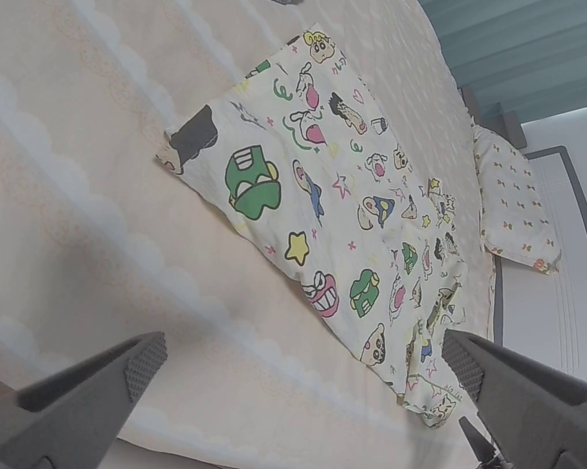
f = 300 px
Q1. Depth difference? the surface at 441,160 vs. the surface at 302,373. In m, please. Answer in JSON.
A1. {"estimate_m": 0.41}

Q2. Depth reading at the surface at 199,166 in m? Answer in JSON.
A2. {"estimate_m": 0.16}

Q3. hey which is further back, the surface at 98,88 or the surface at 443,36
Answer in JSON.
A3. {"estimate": "surface at 443,36"}

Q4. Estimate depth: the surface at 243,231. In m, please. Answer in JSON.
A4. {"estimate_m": 0.20}

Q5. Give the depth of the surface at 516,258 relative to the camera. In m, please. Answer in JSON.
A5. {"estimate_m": 0.97}

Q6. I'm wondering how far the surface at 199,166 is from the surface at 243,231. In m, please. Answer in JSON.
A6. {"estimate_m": 0.06}

